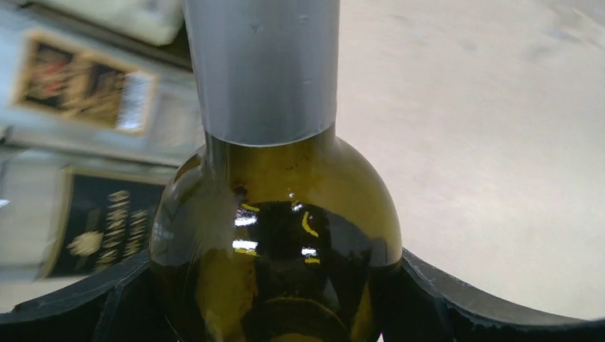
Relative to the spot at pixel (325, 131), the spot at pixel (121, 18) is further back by 14.9 cm.
